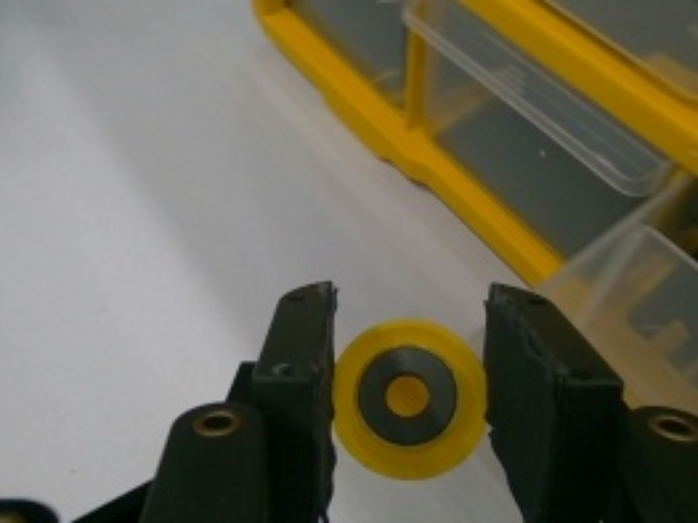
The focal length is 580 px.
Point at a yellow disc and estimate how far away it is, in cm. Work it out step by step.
Location: (420, 460)
Edge pixels: (410, 319), (410, 479)
Size in pixels = 479 - 319 = 160 px
Actual size ~ 2.4 cm
Depth = focal length * actual size / size in pixels = 580 * 2.4 / 160 = 8.7 cm
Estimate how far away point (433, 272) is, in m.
0.271
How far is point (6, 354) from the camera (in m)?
0.261
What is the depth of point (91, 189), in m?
0.306
